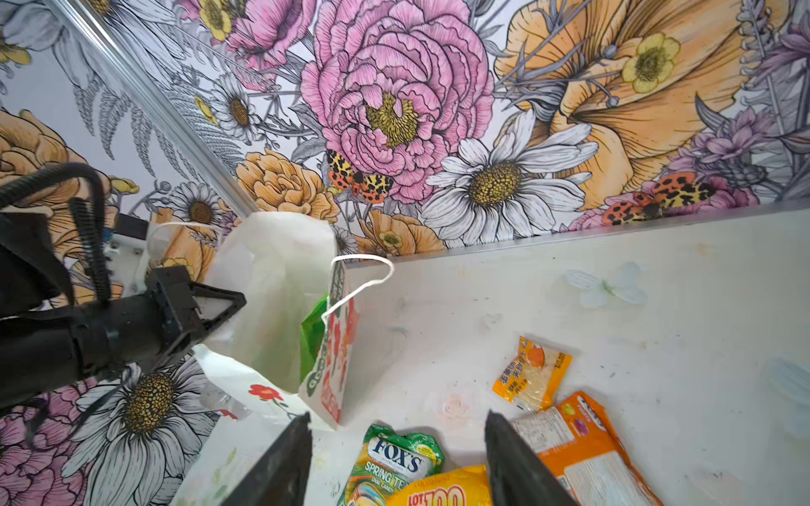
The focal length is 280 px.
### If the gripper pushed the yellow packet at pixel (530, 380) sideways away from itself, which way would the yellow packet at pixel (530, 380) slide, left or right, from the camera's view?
Right

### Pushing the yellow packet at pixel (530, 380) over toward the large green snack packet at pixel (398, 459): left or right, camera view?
Left

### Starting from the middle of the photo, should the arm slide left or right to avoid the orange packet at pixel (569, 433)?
Left

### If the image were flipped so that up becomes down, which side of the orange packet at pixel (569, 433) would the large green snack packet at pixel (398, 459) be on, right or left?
Left

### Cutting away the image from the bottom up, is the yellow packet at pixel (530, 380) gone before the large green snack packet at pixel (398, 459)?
No

